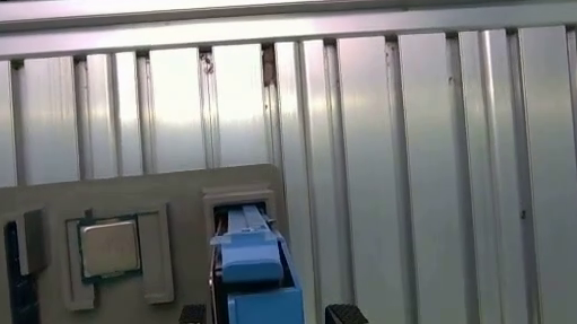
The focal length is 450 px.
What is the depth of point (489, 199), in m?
0.289
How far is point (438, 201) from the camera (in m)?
0.288
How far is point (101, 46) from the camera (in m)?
0.286
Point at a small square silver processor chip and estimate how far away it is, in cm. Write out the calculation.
Pixel: (110, 242)
Endpoints: (81, 251), (136, 246)
Apparent span = √((136 - 81)² + (251 - 246)²) = 55 px
Physical span ≈ 3.2 cm
Distance = focal length · physical span / apparent span = 450 · 3.2 / 55 = 26.2 cm
